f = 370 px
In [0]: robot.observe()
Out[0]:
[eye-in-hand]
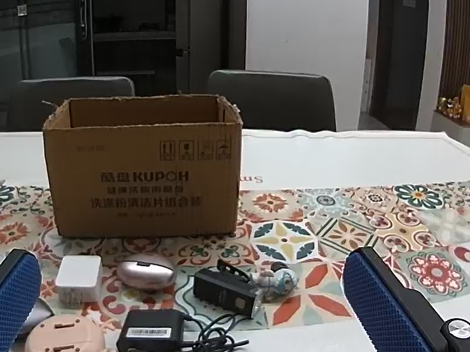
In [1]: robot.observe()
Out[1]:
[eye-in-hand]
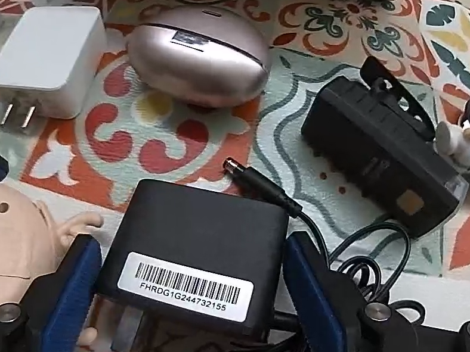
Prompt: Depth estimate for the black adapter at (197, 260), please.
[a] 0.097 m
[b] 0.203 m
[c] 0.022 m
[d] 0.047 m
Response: a

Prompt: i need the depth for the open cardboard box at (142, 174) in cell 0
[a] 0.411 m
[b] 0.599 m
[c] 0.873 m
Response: a

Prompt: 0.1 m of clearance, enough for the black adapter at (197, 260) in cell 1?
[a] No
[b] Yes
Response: b

